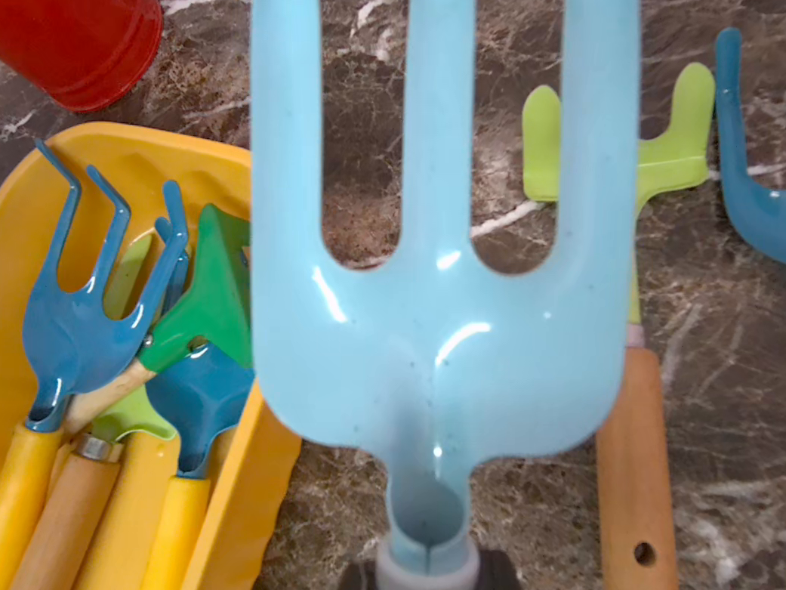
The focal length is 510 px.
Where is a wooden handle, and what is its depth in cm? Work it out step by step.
Location: (636, 511)
Edges: (598, 484), (669, 478)
Apparent span = sqrt((669 - 598)^2 + (484 - 478)^2) = 71 px
Physical span ≈ 2.3 cm
Depth = focal length * physical span / apparent span = 510 * 2.3 / 71 = 16.5 cm
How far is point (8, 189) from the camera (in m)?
0.225
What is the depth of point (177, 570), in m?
0.204
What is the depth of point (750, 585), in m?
0.174
